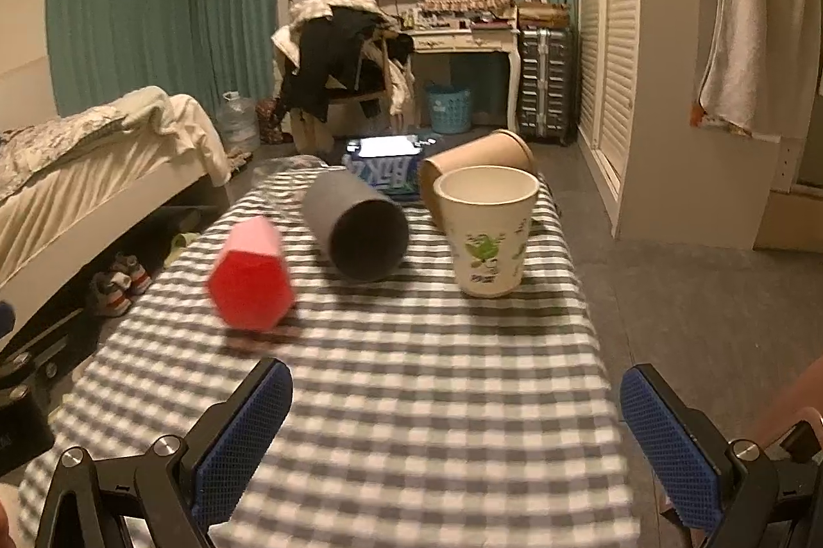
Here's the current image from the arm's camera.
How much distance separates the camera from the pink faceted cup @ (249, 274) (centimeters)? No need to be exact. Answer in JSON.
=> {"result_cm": 24}
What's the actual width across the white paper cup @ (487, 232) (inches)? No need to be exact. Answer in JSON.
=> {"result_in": 2}
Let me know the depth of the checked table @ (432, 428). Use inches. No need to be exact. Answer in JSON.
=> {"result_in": 8}
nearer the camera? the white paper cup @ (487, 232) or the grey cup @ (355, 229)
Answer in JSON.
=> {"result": "white paper cup"}
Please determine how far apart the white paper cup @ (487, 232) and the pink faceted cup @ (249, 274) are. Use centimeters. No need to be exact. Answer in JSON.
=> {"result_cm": 16}
